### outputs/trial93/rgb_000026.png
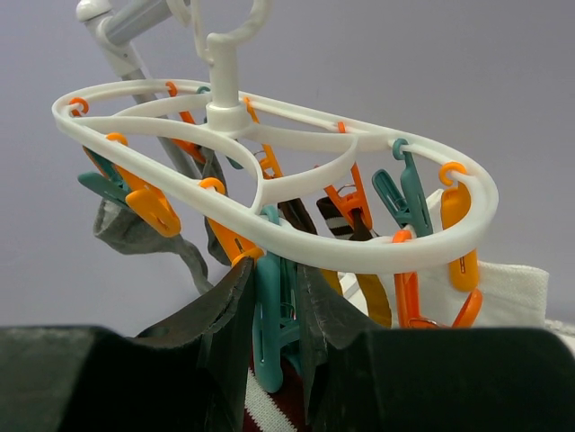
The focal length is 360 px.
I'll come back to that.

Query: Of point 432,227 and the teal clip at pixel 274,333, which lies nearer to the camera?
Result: the teal clip at pixel 274,333
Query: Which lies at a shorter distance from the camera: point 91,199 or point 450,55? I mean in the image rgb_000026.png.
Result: point 450,55
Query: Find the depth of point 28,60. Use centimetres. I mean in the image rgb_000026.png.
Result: roughly 50.3 cm
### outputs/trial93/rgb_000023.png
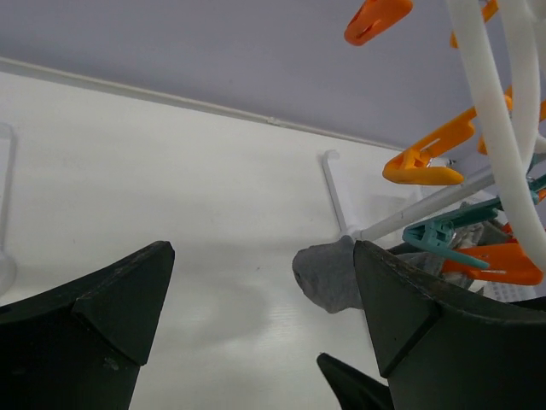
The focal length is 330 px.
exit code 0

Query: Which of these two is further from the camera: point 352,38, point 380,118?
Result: point 380,118
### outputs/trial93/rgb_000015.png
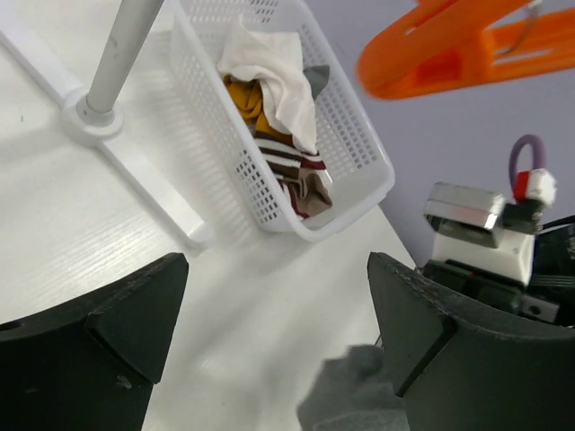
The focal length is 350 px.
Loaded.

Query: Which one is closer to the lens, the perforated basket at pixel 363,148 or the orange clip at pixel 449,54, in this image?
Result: the orange clip
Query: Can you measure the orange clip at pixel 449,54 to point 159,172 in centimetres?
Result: roughly 37.0 cm
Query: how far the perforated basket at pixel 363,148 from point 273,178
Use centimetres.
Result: roughly 24.7 cm
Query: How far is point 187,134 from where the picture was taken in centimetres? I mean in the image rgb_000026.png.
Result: roughly 20.2 cm
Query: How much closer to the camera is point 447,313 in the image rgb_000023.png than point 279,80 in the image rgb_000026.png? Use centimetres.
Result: 44.2 cm
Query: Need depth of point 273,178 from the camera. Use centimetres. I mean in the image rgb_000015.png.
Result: roughly 39.4 cm
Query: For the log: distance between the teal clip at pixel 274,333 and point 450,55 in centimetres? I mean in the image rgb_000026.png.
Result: roughly 35.3 cm
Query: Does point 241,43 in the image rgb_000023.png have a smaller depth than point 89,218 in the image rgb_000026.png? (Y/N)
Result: Y
